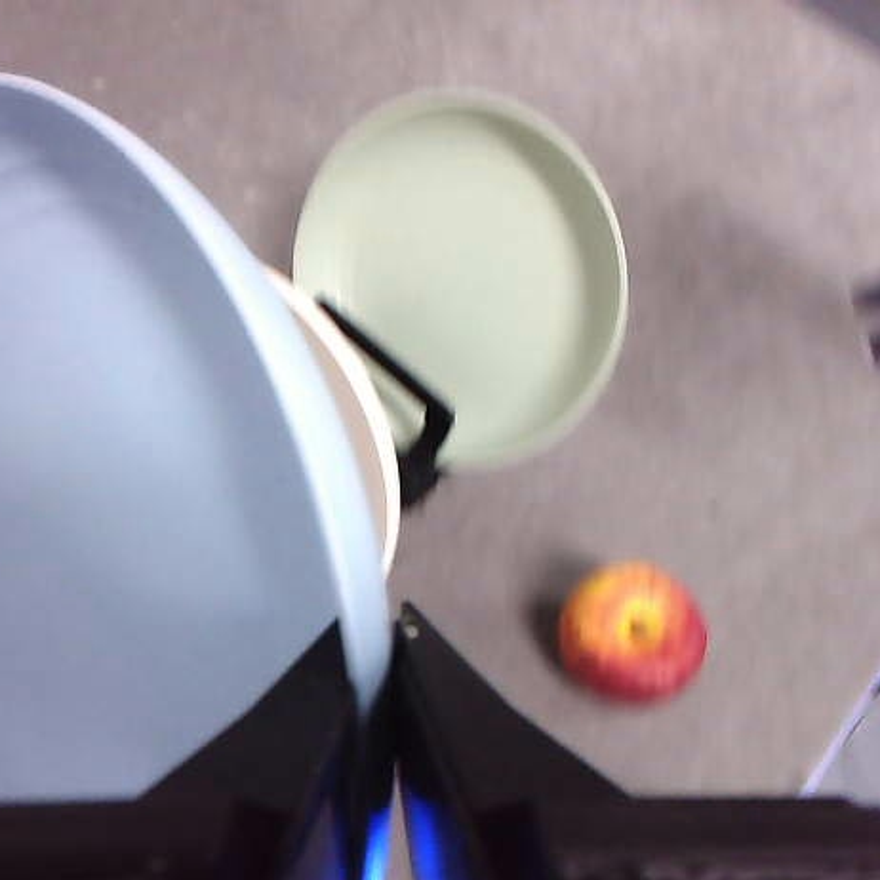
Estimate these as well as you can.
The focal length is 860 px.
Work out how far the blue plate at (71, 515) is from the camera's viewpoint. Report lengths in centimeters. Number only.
17.7
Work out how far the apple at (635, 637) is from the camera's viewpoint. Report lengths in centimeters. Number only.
43.4
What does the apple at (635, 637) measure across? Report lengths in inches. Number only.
2.9
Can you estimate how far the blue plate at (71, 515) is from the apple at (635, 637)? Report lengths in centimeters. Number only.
32.9
